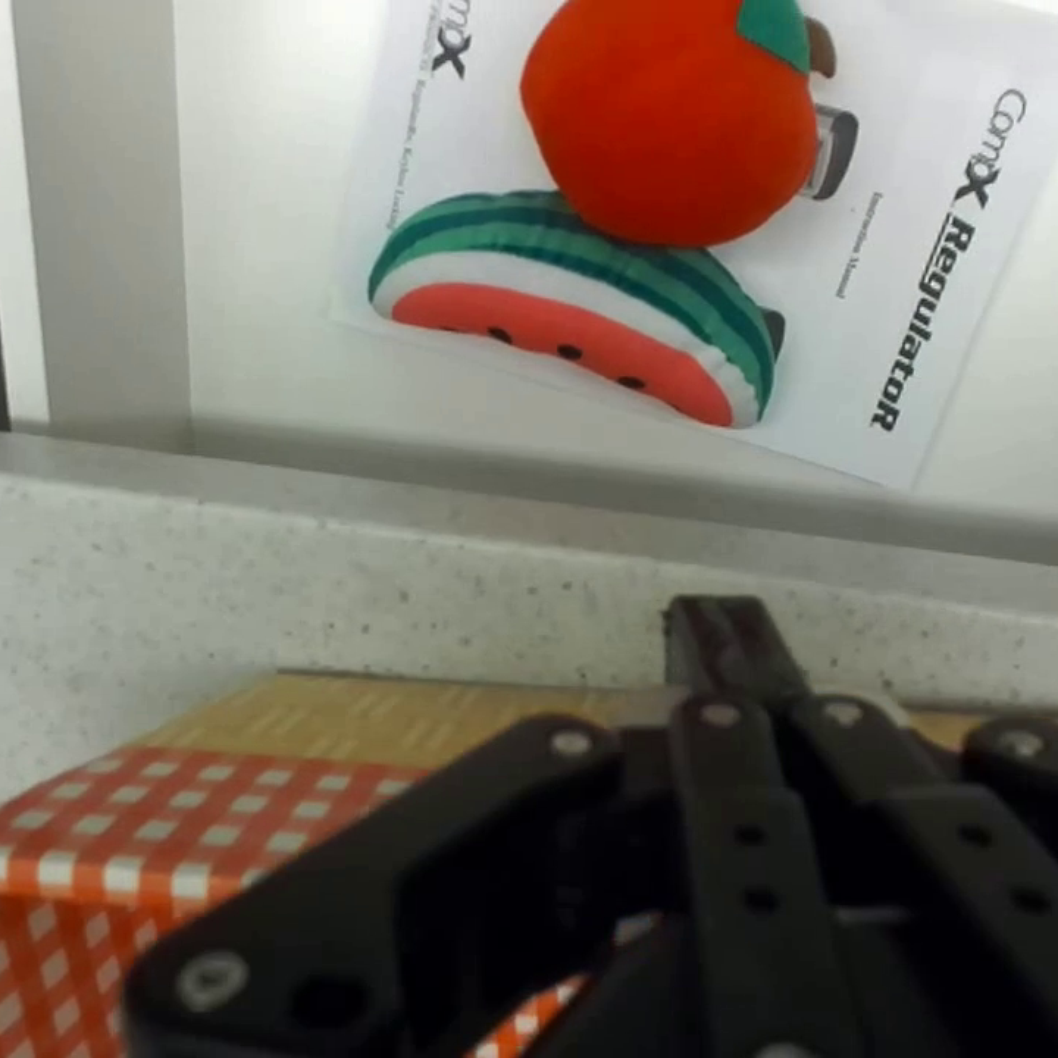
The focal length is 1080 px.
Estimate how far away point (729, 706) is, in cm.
12.8
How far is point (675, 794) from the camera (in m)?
0.107
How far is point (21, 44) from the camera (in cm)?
29.4
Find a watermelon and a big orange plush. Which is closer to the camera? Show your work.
Watermelon: pixel (492, 269), depth ≈ 31.7 cm
Big orange plush: pixel (669, 112), depth ≈ 27.0 cm
Comparison: 27.0 < 31.7
Closer to the camera: big orange plush
